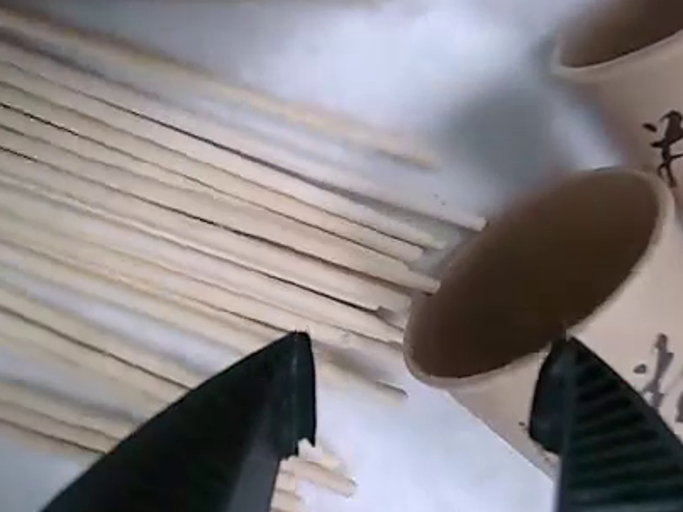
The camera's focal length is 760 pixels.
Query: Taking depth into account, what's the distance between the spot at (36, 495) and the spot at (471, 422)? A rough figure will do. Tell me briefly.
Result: About 0.14 meters apart.
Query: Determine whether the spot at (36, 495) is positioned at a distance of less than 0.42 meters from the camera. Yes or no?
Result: Yes.
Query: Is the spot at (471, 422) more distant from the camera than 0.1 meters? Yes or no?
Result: Yes.
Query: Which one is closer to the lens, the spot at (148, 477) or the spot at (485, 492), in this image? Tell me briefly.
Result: Should be the spot at (148, 477).
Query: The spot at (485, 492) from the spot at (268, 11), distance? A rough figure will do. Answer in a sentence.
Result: My estimate is 0.16 meters.
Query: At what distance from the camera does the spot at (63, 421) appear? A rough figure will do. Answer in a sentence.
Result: The depth is 0.25 meters.
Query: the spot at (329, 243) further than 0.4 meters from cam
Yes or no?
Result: No.
